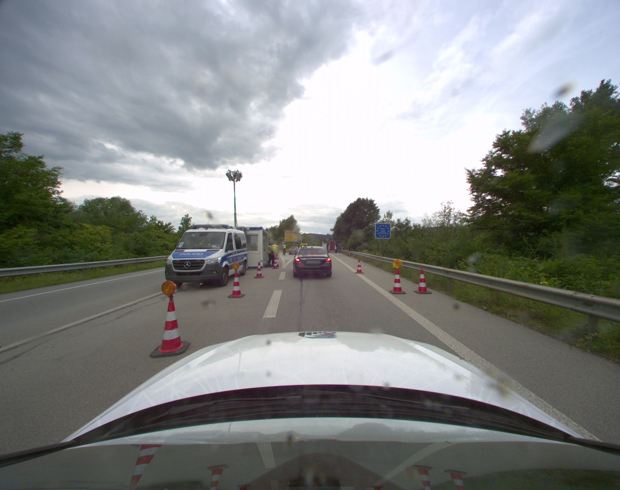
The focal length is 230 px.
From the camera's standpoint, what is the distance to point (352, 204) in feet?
172

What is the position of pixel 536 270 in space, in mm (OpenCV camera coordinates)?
(6761, 807, 7074)

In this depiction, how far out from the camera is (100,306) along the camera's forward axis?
606 cm

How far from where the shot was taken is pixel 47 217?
17.4m

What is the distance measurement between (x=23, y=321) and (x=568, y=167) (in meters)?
19.8

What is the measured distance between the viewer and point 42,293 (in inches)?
304

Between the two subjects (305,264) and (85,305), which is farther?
(305,264)

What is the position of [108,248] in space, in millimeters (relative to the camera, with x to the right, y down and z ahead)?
(-16870, 390, 18976)

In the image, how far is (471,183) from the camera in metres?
13.5

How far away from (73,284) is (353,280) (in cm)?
1179

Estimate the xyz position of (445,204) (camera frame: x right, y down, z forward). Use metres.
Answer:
(10.30, -3.01, 18.17)

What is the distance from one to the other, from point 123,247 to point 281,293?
20.3 meters

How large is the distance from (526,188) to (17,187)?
3001cm

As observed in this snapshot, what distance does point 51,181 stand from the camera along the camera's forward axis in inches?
750

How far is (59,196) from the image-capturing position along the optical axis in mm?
20117

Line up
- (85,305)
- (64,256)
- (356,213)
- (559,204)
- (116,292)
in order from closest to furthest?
1. (85,305)
2. (116,292)
3. (559,204)
4. (64,256)
5. (356,213)

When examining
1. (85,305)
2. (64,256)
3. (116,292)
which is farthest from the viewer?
(64,256)

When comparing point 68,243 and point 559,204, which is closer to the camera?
point 559,204

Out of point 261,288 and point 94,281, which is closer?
point 261,288

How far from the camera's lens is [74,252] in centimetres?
1517

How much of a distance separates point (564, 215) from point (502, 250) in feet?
8.45

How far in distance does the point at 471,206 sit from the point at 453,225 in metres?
2.53

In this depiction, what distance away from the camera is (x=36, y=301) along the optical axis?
671 centimetres
